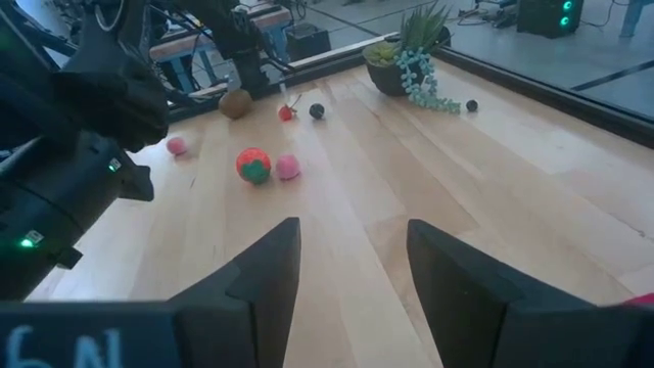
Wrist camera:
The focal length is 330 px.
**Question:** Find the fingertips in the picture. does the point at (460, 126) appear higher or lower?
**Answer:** Higher.

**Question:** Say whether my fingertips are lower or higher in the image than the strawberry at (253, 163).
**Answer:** Lower.

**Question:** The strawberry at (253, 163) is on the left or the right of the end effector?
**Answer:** Left.

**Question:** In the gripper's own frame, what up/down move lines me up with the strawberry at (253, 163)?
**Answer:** Down 6 cm.

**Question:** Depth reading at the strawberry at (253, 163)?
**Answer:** 40 cm.

